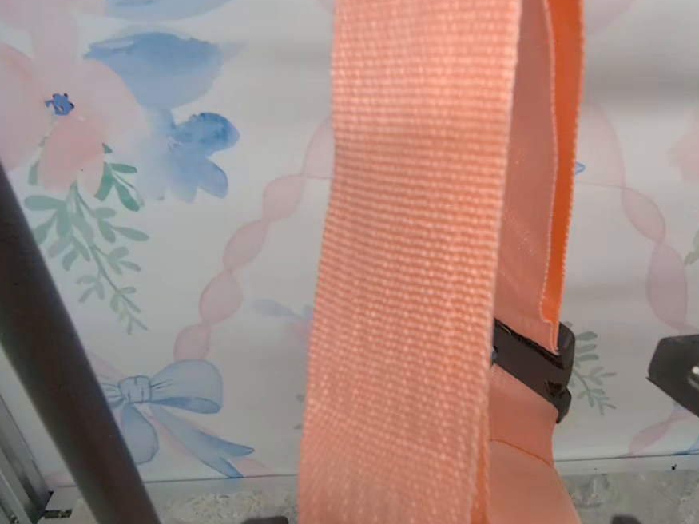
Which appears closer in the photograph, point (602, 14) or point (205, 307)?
point (602, 14)

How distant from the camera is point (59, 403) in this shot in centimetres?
17.4

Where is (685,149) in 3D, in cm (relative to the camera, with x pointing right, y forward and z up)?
(25.1, 36.0, 7.8)

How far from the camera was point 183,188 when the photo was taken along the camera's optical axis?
1.308 ft

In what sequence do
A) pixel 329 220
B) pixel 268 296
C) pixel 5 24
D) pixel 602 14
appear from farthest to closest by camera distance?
pixel 268 296 → pixel 5 24 → pixel 602 14 → pixel 329 220

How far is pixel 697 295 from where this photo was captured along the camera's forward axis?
42.6cm

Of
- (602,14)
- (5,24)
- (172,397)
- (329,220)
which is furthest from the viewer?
(172,397)

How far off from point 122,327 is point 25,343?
0.322m

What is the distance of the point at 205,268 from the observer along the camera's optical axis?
0.434 m

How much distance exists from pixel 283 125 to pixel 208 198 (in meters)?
0.076

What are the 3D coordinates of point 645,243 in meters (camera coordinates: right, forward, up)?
(0.242, 0.403, 0.014)

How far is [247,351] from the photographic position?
0.478m

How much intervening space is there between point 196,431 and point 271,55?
13.23 inches

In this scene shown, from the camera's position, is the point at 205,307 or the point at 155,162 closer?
the point at 155,162

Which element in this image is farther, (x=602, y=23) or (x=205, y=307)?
(x=205, y=307)

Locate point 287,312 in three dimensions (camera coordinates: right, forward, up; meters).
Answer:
(-0.046, 0.454, -0.037)

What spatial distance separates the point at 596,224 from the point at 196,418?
1.258ft

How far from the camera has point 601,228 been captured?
15.69 inches

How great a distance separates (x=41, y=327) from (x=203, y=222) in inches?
10.06

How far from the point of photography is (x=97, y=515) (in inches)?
7.97

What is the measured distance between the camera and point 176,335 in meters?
0.471

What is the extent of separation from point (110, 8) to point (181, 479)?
0.402 m

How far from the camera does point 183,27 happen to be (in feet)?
1.116
